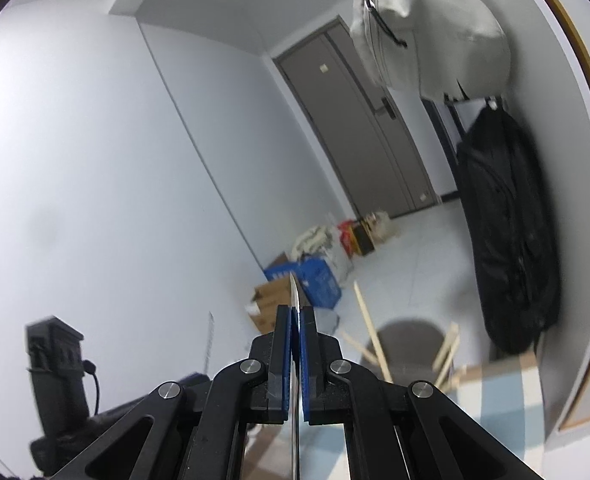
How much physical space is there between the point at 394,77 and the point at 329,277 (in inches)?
52.10

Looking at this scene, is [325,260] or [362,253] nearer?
[325,260]

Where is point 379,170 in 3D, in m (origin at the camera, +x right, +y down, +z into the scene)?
(0.808, -0.670, 2.379)

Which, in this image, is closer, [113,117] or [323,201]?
[113,117]

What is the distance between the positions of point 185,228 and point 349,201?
6.026ft

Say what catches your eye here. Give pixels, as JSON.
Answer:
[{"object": "thin metal utensil", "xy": [295, 376]}]

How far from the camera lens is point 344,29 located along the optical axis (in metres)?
1.848

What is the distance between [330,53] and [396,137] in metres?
1.029

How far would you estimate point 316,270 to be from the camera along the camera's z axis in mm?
1475

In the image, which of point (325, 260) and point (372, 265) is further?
point (372, 265)

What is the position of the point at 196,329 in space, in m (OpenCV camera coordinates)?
(-0.450, 0.407, 1.099)

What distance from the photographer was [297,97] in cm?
239.2

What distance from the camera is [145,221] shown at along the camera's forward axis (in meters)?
1.047

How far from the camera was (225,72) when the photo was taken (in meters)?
1.779

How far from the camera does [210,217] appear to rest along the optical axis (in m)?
1.345

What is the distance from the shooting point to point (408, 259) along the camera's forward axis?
5.251 feet

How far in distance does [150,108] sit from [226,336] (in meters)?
1.288

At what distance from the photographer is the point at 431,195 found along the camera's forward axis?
2227 mm
